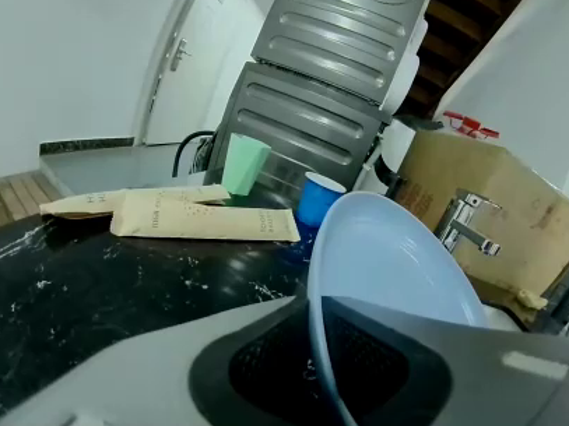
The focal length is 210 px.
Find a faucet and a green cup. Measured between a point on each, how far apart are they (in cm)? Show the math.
Faucet: pixel (463, 219), depth ~ 35.2 cm
Green cup: pixel (245, 164), depth ~ 32.3 cm
Difference in the image plane ~ 40.9 cm
Depth difference = 35.2 - 32.3 = 2.9 cm
Distance = sqrt(difference in the image plane**2 + depth difference**2) = sqrt(40.9**2 + 2.9**2) = 41.0 cm
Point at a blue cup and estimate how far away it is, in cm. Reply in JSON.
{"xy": [322, 201], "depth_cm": 33.6}
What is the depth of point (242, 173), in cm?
32.9
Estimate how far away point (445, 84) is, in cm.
162.7
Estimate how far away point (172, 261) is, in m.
0.157
